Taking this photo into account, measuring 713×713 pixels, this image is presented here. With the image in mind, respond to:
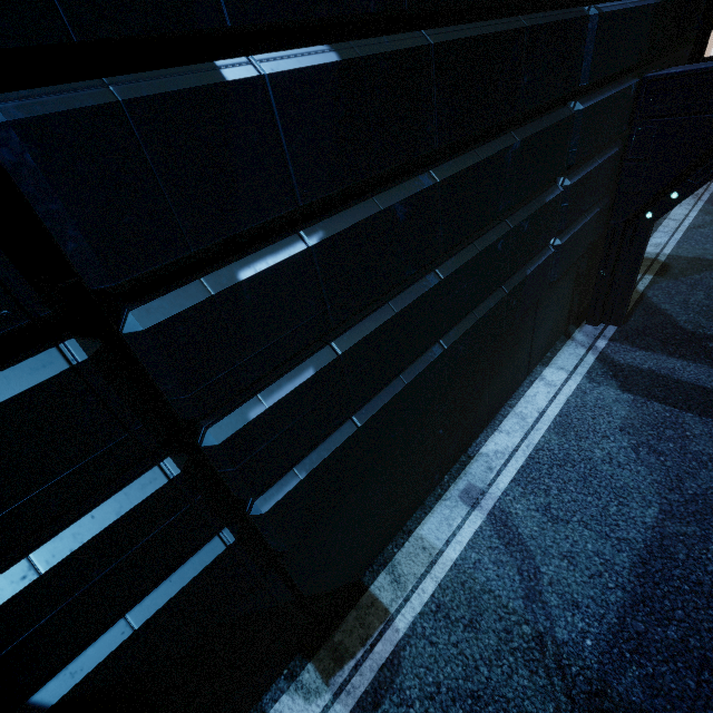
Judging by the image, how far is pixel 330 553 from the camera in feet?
14.4

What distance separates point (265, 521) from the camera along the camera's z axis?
309 centimetres

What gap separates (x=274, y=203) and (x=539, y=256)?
4813 mm

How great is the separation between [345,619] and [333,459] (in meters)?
2.99

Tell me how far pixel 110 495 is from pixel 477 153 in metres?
4.17

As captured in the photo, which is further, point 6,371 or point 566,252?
point 566,252

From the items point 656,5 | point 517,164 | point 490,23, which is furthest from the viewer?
point 656,5

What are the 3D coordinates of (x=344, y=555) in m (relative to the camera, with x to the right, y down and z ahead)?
(-0.15, 2.60, 4.65)

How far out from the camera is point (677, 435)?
20.0 ft

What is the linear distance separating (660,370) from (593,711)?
6.15 metres

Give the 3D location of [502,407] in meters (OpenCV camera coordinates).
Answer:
(3.00, 1.04, 7.30)

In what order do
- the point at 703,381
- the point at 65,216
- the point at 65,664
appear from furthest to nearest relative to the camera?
the point at 703,381 → the point at 65,664 → the point at 65,216

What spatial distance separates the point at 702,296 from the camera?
886 centimetres

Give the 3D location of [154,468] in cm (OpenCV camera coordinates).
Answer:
(-129, 72, 228)

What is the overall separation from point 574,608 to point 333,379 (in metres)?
4.46

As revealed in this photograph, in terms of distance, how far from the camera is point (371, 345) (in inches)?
129

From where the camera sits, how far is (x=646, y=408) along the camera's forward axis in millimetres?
6641

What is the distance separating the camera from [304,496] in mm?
3316

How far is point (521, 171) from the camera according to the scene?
4172 millimetres

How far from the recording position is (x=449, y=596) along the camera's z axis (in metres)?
4.88

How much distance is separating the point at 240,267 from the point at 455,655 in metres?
5.13

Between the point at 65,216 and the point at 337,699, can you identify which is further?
the point at 337,699

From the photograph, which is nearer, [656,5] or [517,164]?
[517,164]
